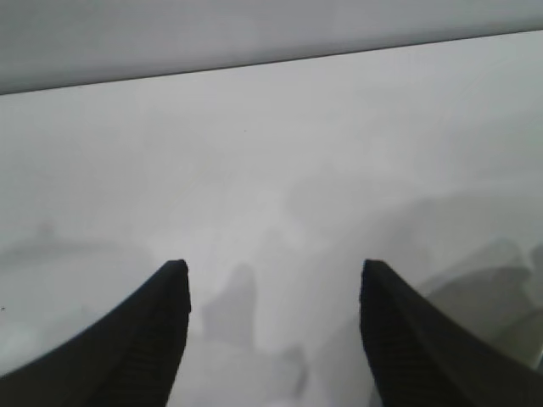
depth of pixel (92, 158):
10 inches
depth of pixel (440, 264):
11 inches
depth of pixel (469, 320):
11 inches
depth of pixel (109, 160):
10 inches
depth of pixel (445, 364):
3 inches
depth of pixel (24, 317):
9 inches
